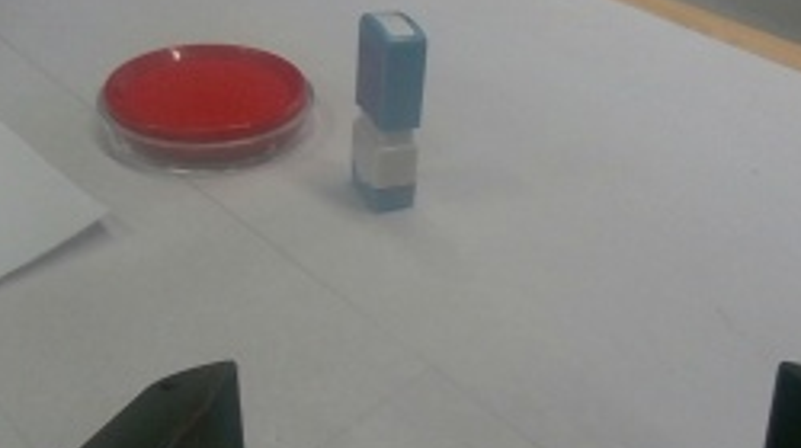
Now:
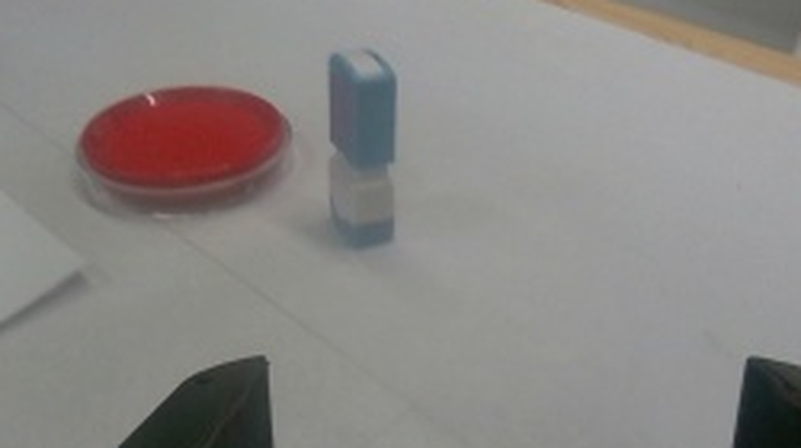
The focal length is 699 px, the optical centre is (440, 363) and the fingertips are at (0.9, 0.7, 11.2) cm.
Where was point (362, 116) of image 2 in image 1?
[390, 78]
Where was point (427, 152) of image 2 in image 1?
[451, 120]
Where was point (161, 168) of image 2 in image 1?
[183, 123]
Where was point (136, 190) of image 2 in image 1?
[157, 143]
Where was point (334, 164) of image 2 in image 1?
[358, 127]
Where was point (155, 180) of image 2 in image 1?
[176, 135]
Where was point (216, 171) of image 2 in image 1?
[237, 129]
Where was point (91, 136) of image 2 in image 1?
[113, 87]
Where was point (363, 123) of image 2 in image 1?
[391, 85]
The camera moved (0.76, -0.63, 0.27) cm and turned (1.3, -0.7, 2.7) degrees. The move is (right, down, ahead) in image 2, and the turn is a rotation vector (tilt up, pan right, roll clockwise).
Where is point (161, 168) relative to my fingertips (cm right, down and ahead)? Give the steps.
Same point in image 1: (183, 123)
Lens distortion: small
Without the rotation = (183, 123) rotated by (-1.3, 0.7, -2.7) degrees = (184, 154)
Shift in x = 184 - 161 = 23 px
Pixels from centre = 184 - 440 = -256 px
Depth = (focal length · move right - pixels from centre · move ahead) / shift = (699 · 0.76 - (-256) · 0.27) / 23 = (531.24 - (-69.12)) / 23 = 600.36 / 23 = 26.1 cm
Right of the camera = (x - centre x) · depth / focal length = (161 - 440) · 26.1 / 699 = -10.4 cm
Down from the camera = (y - centre y) · depth / focal length = (168 - 363) · 26.1 / 699 = -7.3 cm
From the fingertips = (right, down, depth) - fingertips = (-10.4, -7.3, 26.1) - (0.9, 0.7, 11.2) = (-11.3, -8.0, 14.9) cm
Between the fingers? no
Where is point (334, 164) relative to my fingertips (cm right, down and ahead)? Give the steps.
Same point in image 1: (358, 127)
Lens distortion: small
Without the rotation = (358, 127) rotated by (-1.3, 0.7, -2.7) degrees = (357, 149)
Shift in x = 357 - 334 = 23 px
Pixels from centre = 357 - 440 = -83 px
Depth = (focal length · move right - pixels from centre · move ahead) / shift = (699 · 0.76 - (-83) · 0.27) / 23 = (531.24 - (-22.41)) / 23 = 553.65 / 23 = 24.1 cm
Right of the camera = (x - centre x) · depth / focal length = (334 - 440) · 24.1 / 699 = -3.7 cm
Down from the camera = (y - centre y) · depth / focal length = (164 - 363) · 24.1 / 699 = -6.9 cm
From the fingertips = (right, down, depth) - fingertips = (-3.7, -6.9, 24.1) - (0.9, 0.7, 11.2) = (-4.6, -7.6, 12.9) cm
Between the fingers? no
